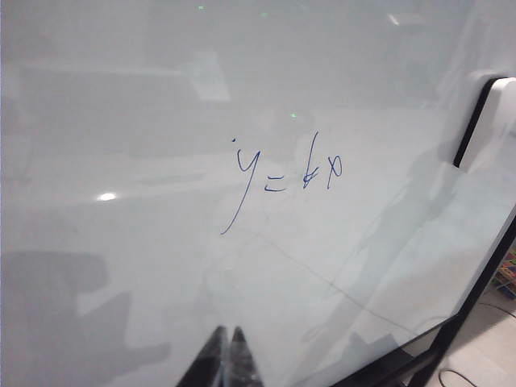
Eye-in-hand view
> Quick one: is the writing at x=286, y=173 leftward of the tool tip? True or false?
false
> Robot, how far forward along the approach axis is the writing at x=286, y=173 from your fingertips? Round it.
0.22 meters
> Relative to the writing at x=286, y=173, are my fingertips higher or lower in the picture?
lower
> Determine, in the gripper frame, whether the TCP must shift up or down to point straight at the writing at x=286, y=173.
down
